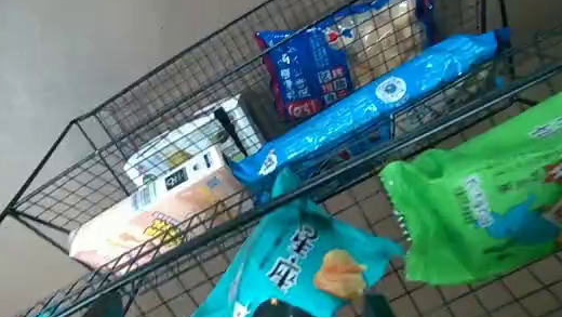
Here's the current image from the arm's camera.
* **pre-approach fingertip alignment for the green bag at (487,205):** Right: 0.08m / up: 0.04m
* **L/R offset from the jaws to the boxed snack at (149,218):** Left: 0.09m
* **end effector to the boxed snack at (149,218) axial:** 0.19m
